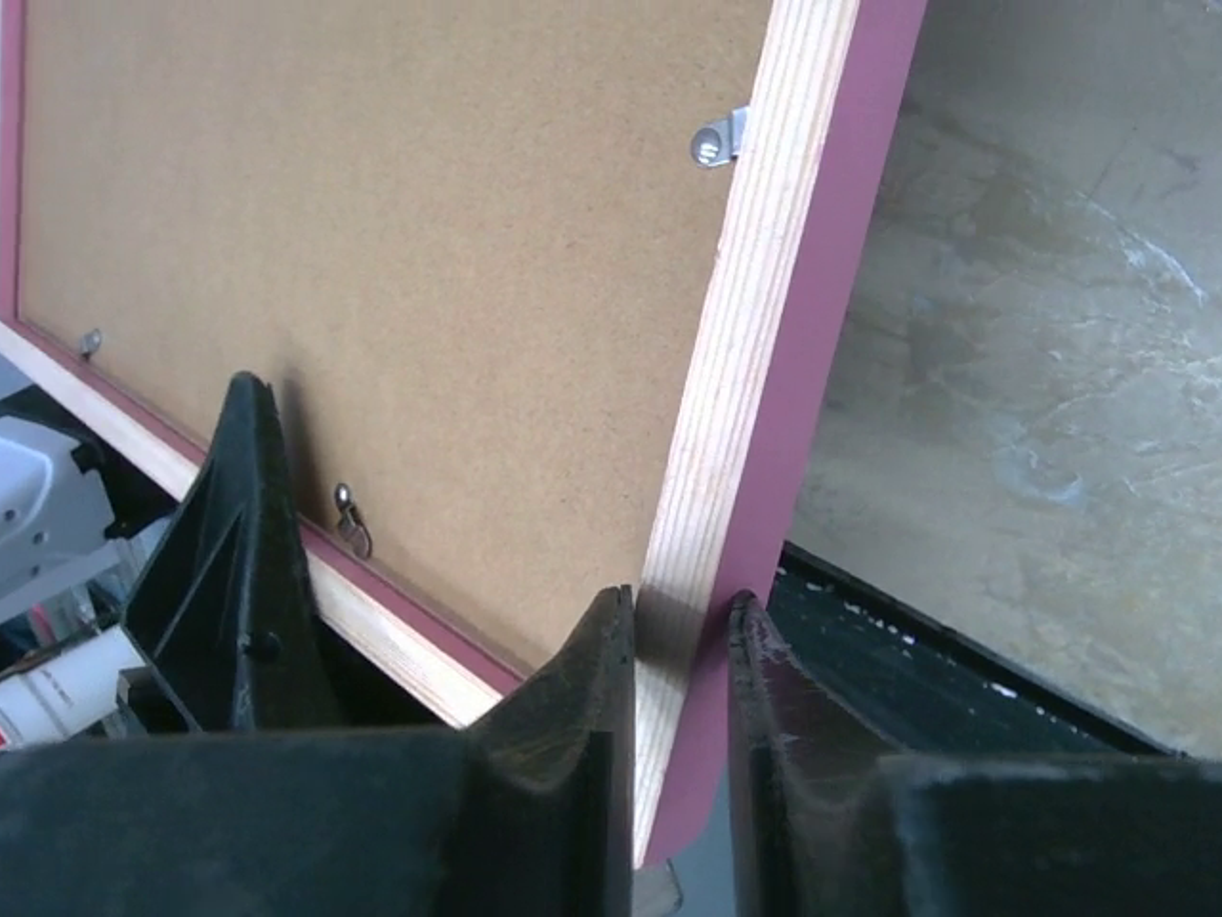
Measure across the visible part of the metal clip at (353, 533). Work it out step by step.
Actual size: about 2.1 cm
Opposite edges: (334, 490), (365, 558)
Apparent size = sqrt((365 - 334)^2 + (558 - 490)^2) = 75 px
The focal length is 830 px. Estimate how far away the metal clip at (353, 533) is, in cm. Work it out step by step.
Distance = focal length * actual size / apparent size = 830 * 2.1 / 75 = 23.2 cm
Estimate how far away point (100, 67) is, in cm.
29.3
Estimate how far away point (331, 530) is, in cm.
22.9
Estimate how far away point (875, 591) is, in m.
0.35
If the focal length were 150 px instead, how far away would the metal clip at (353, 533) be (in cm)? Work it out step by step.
Distance = focal length * actual size / apparent size = 150 * 2.1 / 75 = 4.2 cm
